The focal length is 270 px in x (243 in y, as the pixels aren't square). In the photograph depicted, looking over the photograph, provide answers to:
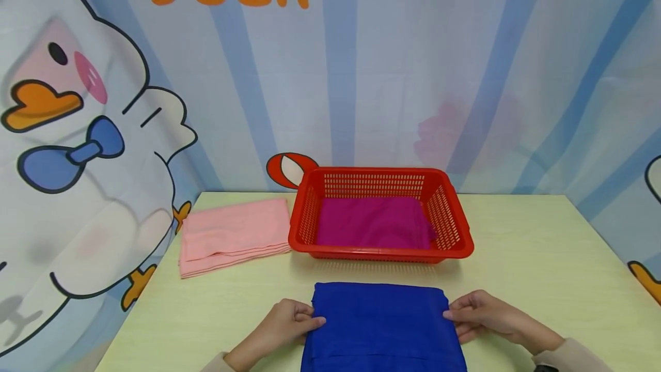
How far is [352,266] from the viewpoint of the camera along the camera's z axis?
0.578 meters

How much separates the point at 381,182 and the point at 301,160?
0.219m

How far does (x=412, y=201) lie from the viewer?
26.21 inches

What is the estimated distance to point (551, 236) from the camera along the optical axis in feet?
1.969

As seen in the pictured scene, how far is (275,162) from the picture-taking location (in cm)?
68.0

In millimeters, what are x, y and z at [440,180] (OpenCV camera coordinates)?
(258, -16, 629)

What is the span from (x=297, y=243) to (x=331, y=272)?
4.92 inches

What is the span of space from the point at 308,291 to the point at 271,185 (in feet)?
1.118

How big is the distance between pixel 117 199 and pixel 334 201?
43.9 centimetres

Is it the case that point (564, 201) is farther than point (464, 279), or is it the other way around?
point (564, 201)

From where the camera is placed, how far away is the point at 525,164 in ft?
2.140

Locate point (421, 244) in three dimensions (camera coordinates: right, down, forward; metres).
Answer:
(0.194, 0.138, 0.576)

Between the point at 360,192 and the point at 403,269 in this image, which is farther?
the point at 360,192

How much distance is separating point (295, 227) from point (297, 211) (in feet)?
0.141

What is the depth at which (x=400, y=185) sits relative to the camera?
70.7 cm

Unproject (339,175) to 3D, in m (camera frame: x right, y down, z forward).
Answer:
(0.022, -0.032, 0.700)

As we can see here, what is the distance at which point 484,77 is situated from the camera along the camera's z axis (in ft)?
1.605

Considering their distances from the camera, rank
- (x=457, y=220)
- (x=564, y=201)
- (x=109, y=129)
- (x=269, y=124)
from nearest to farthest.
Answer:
(x=109, y=129)
(x=457, y=220)
(x=269, y=124)
(x=564, y=201)

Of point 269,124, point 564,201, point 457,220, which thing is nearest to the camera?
point 457,220

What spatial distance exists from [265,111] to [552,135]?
24.58 inches

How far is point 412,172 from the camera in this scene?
66.2 centimetres

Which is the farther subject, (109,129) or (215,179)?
(215,179)

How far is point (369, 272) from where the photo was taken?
0.571 metres
